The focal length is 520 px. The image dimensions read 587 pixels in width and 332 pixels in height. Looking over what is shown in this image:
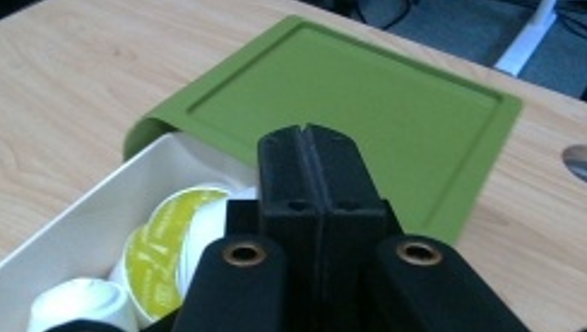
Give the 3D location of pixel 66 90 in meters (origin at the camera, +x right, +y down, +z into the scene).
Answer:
(-0.199, -0.066, 0.440)

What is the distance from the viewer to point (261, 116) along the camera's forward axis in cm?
24.3

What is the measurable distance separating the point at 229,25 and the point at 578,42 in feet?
5.220

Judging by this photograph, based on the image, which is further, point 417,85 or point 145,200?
point 417,85

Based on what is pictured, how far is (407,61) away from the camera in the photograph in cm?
28.3

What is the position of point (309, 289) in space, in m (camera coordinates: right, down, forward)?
(0.002, 0.020, 0.084)

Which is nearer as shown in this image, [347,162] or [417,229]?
[347,162]

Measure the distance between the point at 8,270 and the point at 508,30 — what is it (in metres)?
1.907

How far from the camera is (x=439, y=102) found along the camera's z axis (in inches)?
10.36

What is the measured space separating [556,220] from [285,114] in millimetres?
242

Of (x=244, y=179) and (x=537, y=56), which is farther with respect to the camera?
(x=537, y=56)

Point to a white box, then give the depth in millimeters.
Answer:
(42, 246), 199 millimeters

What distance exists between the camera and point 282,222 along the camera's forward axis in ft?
0.266

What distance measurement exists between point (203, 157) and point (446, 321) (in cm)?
19.2

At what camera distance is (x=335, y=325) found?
8.6 centimetres

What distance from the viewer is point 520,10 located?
1.926 meters

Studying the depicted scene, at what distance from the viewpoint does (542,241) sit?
1.211 feet

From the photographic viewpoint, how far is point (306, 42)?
11.61 inches
